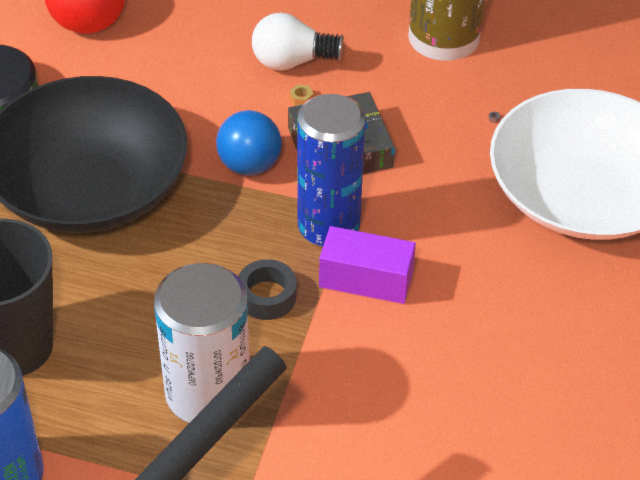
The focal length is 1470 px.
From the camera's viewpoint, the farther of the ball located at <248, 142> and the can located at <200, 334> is the ball.
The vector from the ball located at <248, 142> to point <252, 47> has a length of 0.15 metres.
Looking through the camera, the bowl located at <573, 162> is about 1.30 metres away.
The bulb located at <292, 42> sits 1.34 metres from the camera.
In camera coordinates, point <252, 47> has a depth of 1.37 metres.
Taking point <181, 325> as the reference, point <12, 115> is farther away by 0.25 metres.
